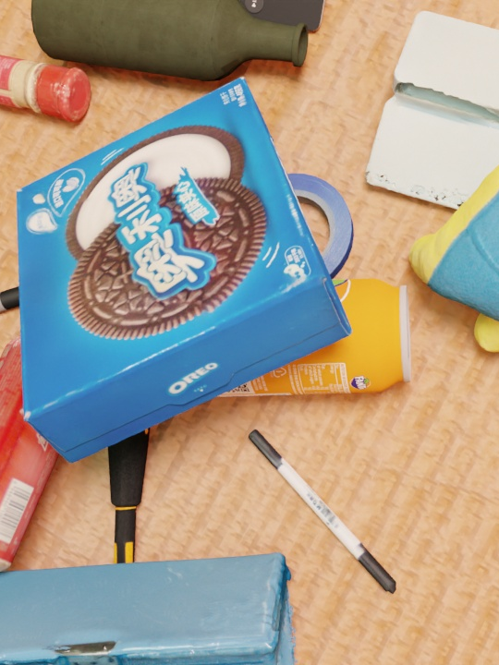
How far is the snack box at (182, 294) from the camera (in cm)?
57.2
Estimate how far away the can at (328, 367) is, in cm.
59.1
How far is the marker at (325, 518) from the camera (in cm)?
60.6
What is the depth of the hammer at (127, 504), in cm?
61.8
